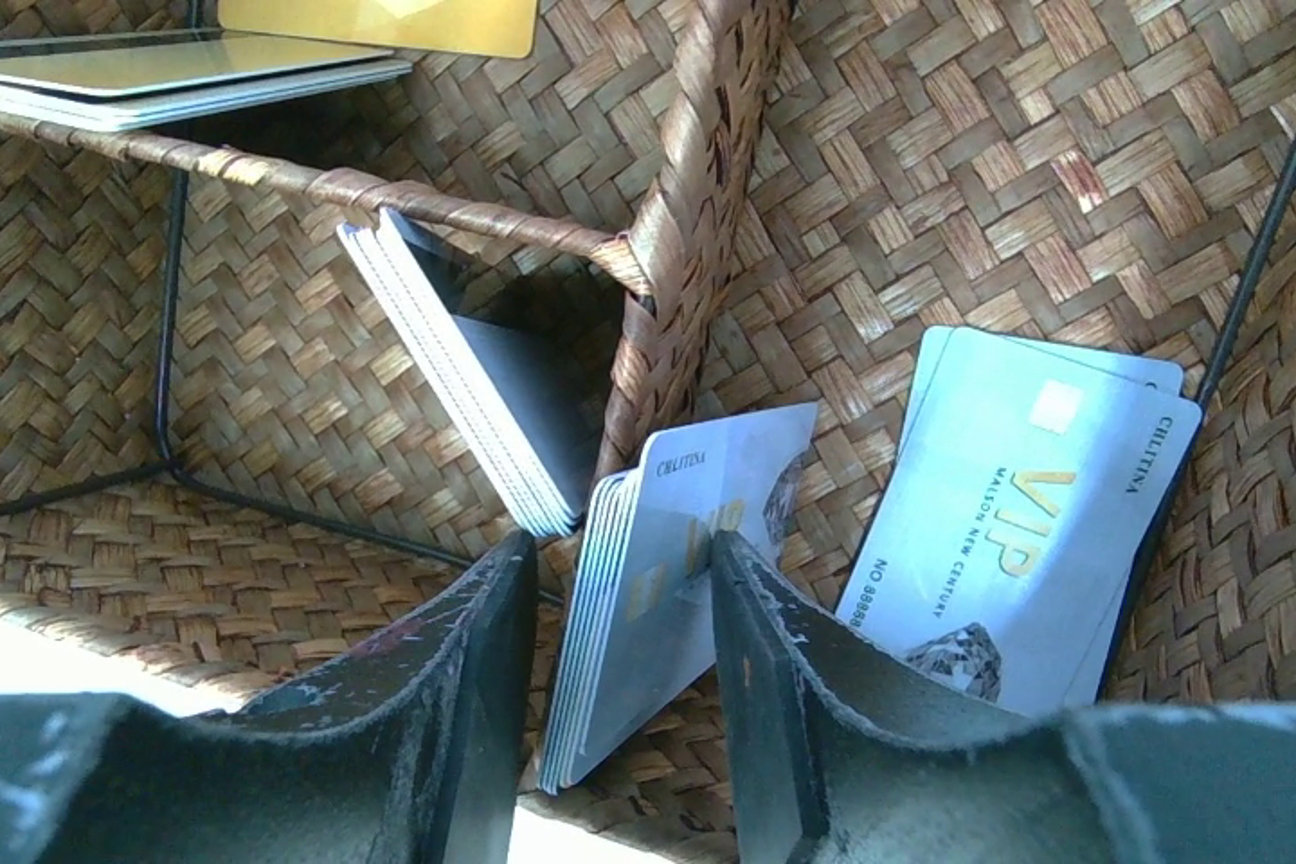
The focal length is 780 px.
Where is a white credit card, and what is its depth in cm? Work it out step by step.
Location: (1044, 441)
Edges: (896, 465), (1128, 569)
Size in the image = sqrt((1128 - 896)^2 + (569 - 465)^2) = 254 px
Physical size ≈ 5.5 cm
Distance = focal length * physical size / size in the image = 780 * 5.5 / 254 = 16.9 cm
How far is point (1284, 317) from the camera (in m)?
0.146
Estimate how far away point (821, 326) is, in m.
0.182
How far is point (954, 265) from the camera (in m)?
0.174
